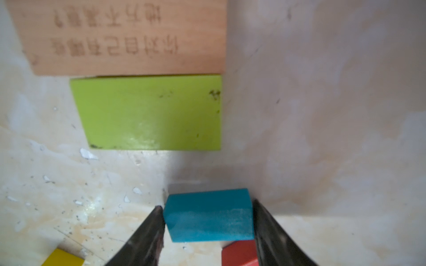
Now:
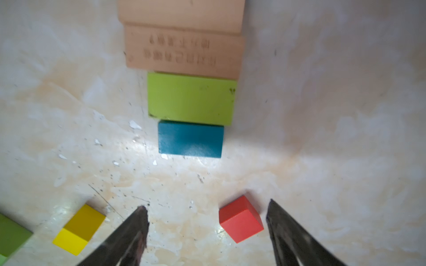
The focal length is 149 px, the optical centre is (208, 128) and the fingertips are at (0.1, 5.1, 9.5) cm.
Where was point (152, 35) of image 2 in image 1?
[57, 11]
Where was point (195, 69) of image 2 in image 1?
[145, 64]
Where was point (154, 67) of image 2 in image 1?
[76, 70]
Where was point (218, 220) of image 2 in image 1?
[222, 260]
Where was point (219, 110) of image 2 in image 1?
[198, 129]
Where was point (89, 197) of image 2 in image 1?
[59, 241]
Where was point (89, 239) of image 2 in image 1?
out of view
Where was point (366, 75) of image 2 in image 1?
out of view
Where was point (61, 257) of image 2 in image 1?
out of view
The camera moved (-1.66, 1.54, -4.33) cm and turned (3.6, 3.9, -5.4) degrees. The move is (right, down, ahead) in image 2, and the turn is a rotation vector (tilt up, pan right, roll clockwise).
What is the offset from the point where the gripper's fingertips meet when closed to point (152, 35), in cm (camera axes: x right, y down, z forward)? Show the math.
Match in image 1: (57, 11)
Lens distortion: small
With the camera's turn undone = (57, 11) rotated by (-3.6, -3.9, 5.4) degrees = (55, 4)
Shift in x = 55 - 152 = -97 px
Pixels from centre = 55 - 208 = -153 px
Depth = (focal length * move right - pixels from centre * move ahead) / shift = (149 * (-1.66) - (-153) * (-4.33)) / (-97) = (-247.34 - 662.49) / (-97) = -909.83 / (-97) = 9.4 cm
Right of the camera: about -3.5 cm
Down from the camera: about -5.5 cm
Offset = (right, down, depth) - fingertips = (-3.5, -5.5, 9.4) - (0.1, 5.1, 9.5) = (-3.6, -10.6, -0.1) cm
Between the fingers? no
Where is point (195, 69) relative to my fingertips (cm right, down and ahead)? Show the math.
Match in image 1: (145, 64)
Lens distortion: small
With the camera's turn undone = (145, 64) rotated by (-3.6, -3.9, 5.4) degrees = (141, 67)
Shift in x = 141 - 195 = -54 px
Pixels from centre = 141 - 208 = -67 px
Depth = (focal length * move right - pixels from centre * move ahead) / shift = (149 * (-1.66) - (-67) * (-4.33)) / (-54) = (-247.34 - 290.11) / (-54) = -537.45 / (-54) = 10.0 cm
Right of the camera: about -0.9 cm
Down from the camera: about -3.7 cm
Offset = (right, down, depth) - fingertips = (-0.9, -3.7, 10.0) - (0.1, 5.1, 9.5) = (-1.0, -8.8, 0.5) cm
Between the fingers? no
